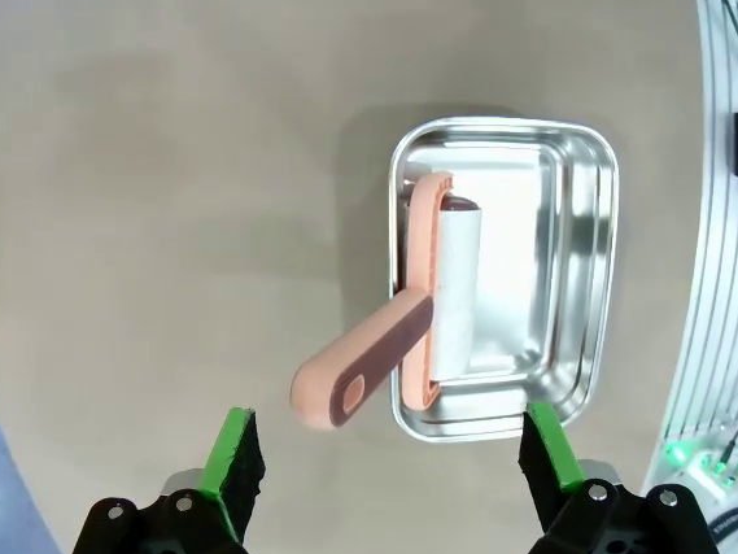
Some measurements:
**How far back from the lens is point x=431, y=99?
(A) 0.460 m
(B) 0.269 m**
(B)

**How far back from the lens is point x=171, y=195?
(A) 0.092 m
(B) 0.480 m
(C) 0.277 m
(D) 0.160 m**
(C)

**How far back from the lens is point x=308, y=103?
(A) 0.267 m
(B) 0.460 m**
(A)

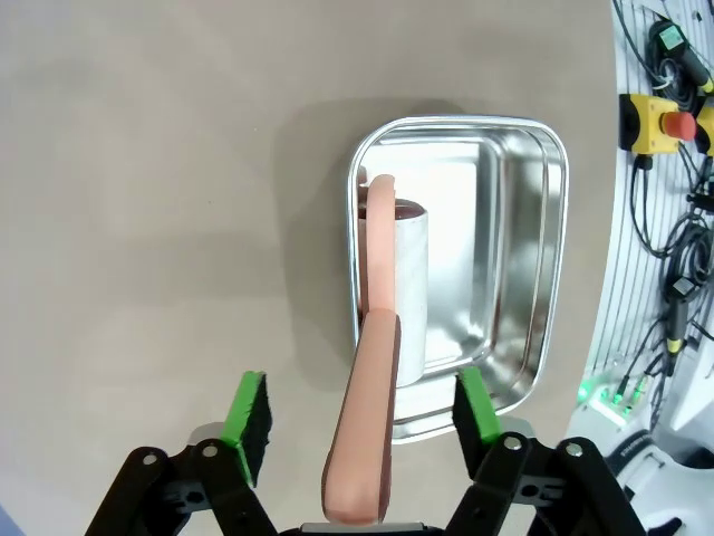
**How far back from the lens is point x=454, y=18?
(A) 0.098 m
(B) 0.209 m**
(B)

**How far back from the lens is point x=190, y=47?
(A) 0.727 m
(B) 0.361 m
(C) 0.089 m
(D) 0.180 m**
(D)

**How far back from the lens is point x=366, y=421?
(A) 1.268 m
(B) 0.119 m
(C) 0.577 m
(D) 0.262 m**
(B)

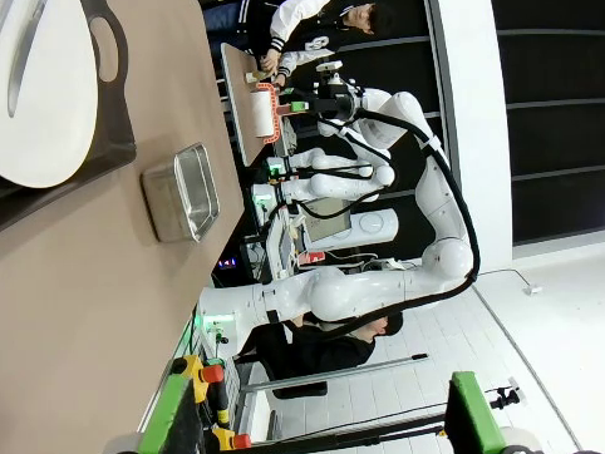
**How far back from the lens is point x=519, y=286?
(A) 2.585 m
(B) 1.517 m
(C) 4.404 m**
(C)

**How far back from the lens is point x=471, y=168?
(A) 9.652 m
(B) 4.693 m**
(B)

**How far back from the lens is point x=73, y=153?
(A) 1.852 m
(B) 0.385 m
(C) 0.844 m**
(B)

